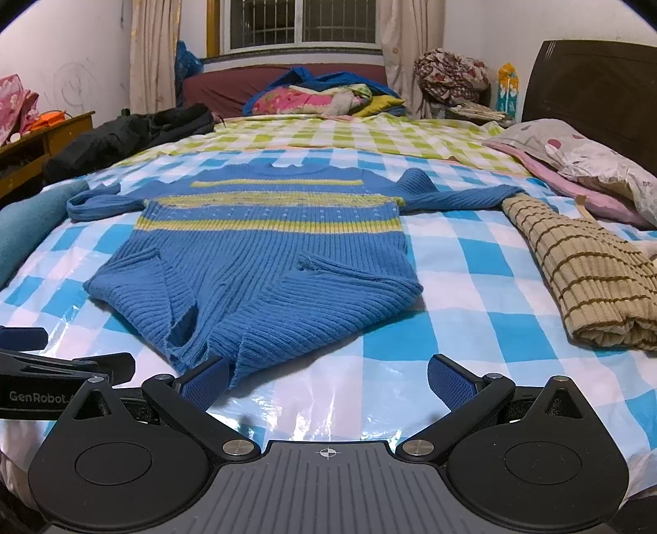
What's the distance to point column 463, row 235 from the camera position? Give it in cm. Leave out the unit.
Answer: 33.4
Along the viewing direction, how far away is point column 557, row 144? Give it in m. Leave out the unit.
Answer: 0.620
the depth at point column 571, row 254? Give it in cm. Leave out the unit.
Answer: 23.9
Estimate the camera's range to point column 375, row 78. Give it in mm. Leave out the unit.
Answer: 1840
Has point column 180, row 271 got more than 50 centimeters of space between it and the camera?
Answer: No.
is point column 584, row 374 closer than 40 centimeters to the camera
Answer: Yes.
